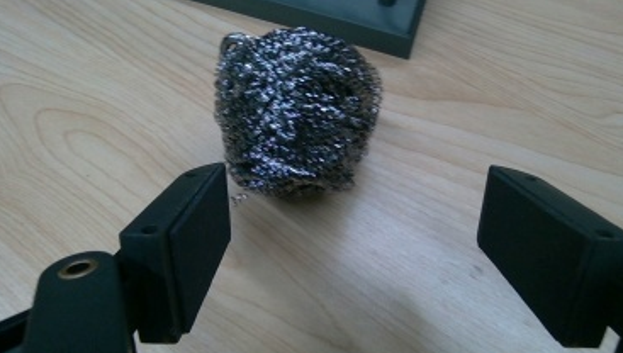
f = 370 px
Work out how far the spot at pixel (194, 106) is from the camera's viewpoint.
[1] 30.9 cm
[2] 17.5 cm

[2] 17.5 cm

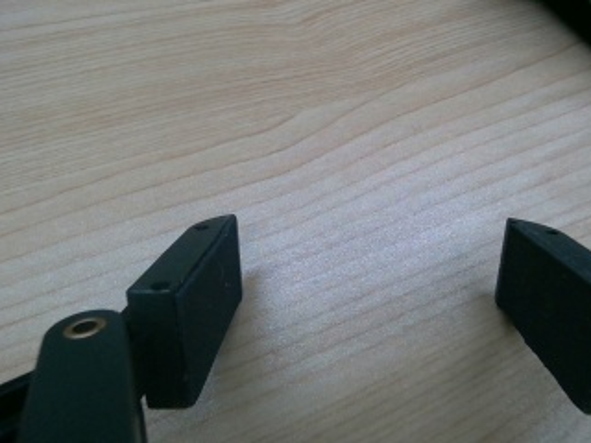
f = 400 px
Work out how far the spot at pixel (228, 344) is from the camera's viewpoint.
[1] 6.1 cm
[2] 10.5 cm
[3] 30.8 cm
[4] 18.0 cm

[2] 10.5 cm

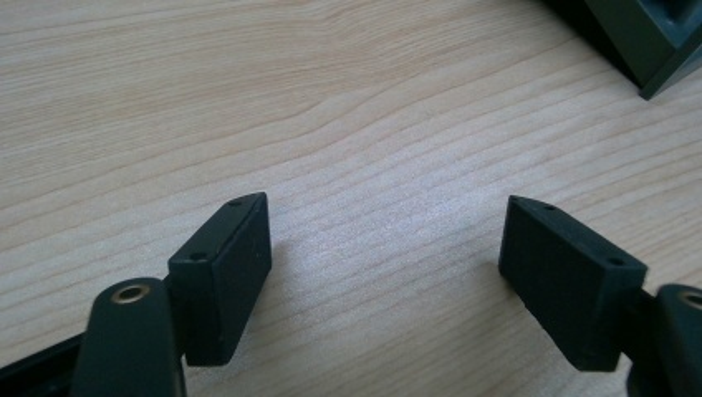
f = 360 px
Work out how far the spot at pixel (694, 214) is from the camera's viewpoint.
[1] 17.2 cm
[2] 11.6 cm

[2] 11.6 cm

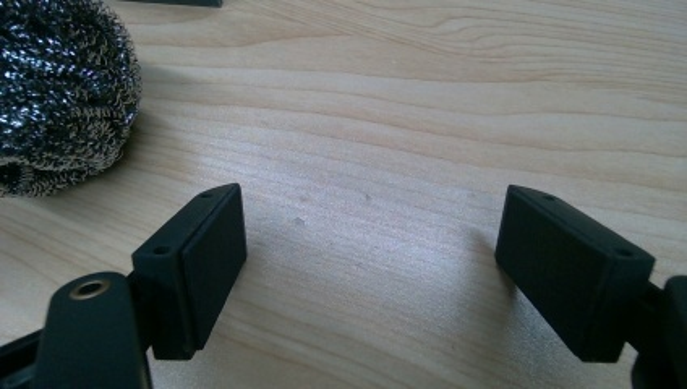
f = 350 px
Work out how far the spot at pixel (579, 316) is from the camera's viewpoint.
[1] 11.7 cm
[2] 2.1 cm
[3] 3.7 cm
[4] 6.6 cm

[4] 6.6 cm

